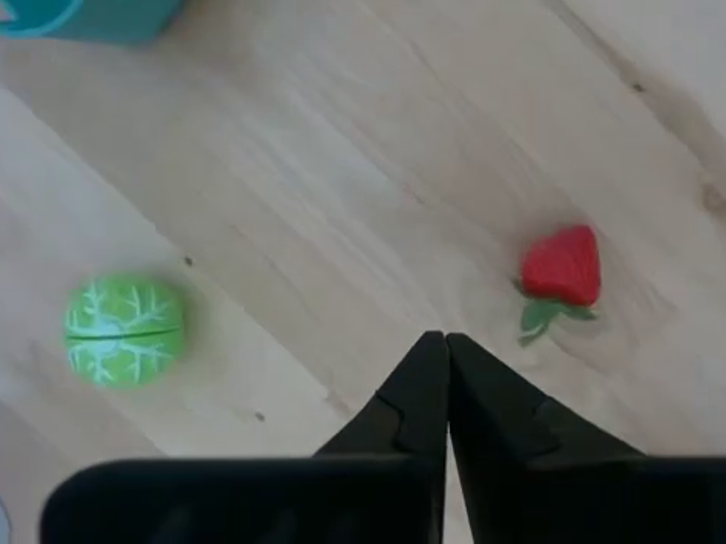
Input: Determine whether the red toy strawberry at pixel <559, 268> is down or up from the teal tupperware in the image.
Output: down
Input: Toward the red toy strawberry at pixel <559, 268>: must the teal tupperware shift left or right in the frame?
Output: right
